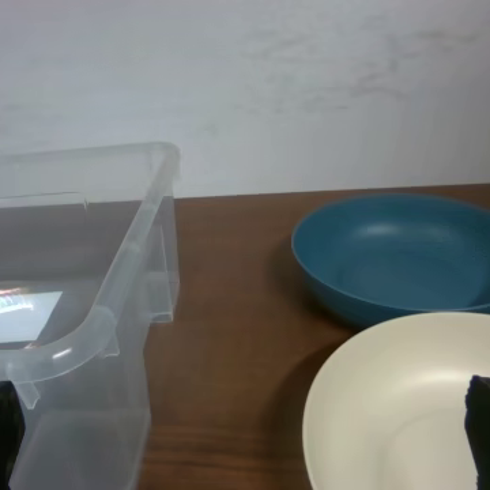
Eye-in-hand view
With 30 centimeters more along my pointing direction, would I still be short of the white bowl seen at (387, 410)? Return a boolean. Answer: False
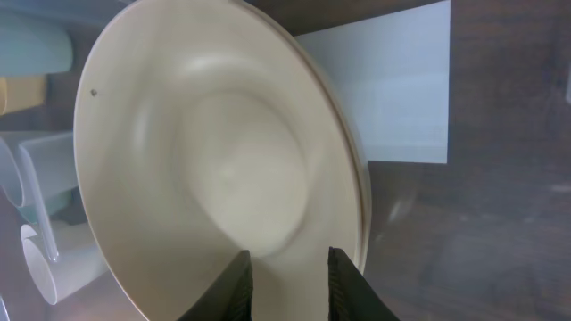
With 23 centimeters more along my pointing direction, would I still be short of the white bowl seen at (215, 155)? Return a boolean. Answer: False
